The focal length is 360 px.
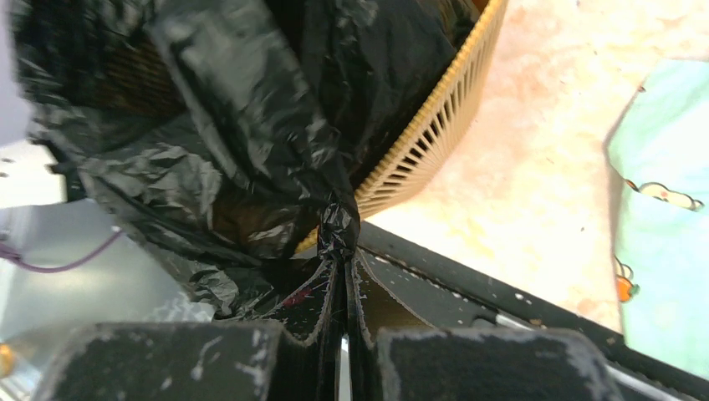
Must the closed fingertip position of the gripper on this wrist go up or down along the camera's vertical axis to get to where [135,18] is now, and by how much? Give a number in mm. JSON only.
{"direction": "up", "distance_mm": 142}

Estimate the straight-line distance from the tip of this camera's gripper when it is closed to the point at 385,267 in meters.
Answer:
0.302

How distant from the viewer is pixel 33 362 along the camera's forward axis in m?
0.658

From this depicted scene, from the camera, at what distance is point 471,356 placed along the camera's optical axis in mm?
32

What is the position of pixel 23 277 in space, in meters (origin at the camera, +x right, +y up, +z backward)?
(-0.619, -0.140, -0.668)

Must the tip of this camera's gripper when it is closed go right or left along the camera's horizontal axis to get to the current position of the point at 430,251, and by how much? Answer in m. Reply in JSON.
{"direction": "right", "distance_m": 0.093}

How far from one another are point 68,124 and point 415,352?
9.15 inches

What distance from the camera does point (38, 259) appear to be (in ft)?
2.156

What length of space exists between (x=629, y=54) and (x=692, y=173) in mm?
131

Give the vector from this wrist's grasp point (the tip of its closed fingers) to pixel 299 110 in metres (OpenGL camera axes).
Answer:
(-0.013, 0.049, 0.037)

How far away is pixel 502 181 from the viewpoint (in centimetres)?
40.0

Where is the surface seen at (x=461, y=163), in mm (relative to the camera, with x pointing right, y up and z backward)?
(122, 46, -415)

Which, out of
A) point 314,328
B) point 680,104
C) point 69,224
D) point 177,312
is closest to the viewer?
point 314,328

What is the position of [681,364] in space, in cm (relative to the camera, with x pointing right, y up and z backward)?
(30.8, -15.3, -33.8)

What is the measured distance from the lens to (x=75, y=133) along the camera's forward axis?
19.0cm

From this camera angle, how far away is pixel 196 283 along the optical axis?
16.2 centimetres

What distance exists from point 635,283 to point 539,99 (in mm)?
208

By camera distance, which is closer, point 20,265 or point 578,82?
point 578,82

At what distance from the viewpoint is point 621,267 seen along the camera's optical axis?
35.6 centimetres

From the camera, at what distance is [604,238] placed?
14.49 inches

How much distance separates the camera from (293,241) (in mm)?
158

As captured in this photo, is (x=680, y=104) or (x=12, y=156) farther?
(x=12, y=156)

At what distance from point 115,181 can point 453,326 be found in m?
0.367

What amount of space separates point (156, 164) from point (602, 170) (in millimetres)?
401

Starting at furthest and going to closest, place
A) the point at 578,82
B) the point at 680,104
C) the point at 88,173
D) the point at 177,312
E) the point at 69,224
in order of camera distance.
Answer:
the point at 69,224 → the point at 177,312 → the point at 578,82 → the point at 680,104 → the point at 88,173

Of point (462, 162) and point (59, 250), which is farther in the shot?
point (59, 250)

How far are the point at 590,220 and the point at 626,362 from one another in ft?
0.483
